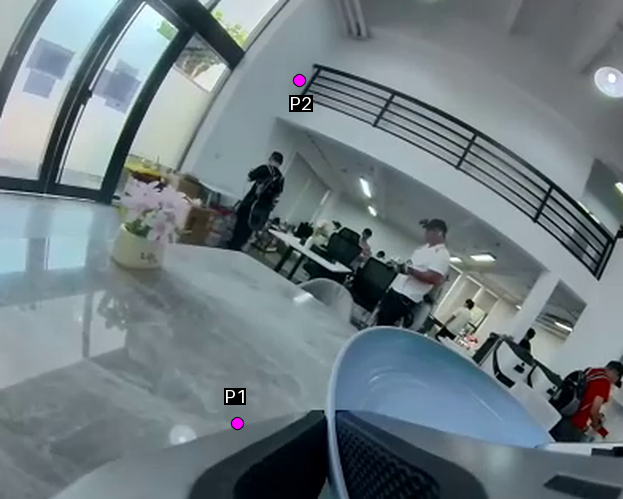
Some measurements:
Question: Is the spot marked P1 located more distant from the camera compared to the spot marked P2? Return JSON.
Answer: {"value": false}

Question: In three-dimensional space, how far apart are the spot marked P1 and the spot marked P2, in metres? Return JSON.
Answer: {"value_m": 5.08}

